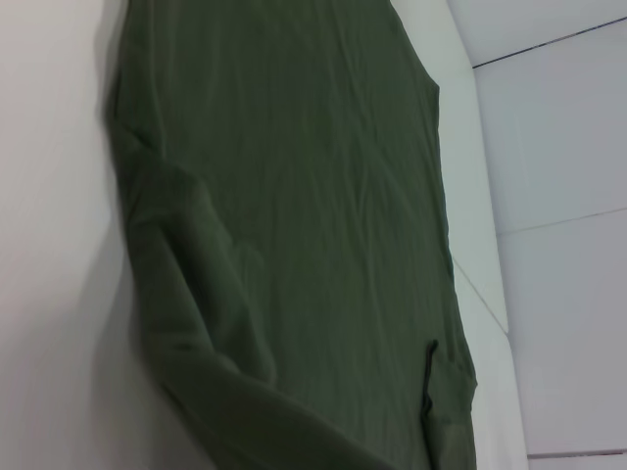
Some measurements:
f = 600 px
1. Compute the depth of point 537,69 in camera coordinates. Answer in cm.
119.1 centimetres
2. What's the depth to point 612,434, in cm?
88.1 centimetres
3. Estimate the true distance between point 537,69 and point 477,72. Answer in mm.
117 millimetres
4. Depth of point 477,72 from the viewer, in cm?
125.0 centimetres
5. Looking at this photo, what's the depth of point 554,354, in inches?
38.0 inches
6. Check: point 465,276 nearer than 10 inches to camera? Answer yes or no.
no
